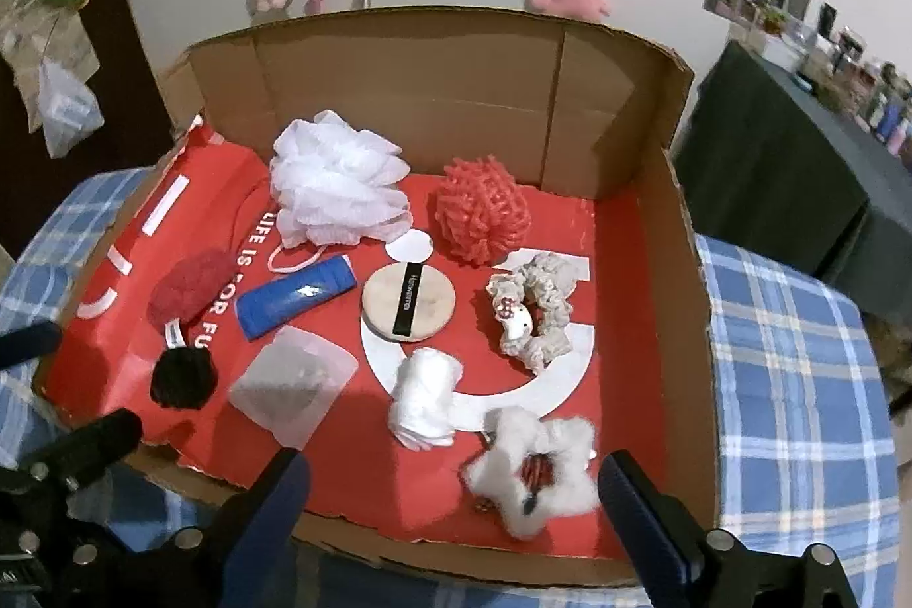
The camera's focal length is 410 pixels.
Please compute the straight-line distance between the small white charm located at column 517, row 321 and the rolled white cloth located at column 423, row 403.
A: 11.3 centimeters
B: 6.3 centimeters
B

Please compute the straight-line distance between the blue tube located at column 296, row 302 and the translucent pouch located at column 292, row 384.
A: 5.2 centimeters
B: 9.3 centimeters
A

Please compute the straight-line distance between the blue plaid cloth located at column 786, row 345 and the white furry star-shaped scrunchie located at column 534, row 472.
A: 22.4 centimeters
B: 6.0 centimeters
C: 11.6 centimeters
A

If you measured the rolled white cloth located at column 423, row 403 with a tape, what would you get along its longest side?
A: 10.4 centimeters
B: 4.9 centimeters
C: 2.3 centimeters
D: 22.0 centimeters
B

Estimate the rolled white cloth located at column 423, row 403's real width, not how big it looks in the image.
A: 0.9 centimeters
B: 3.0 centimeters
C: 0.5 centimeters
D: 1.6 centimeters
B

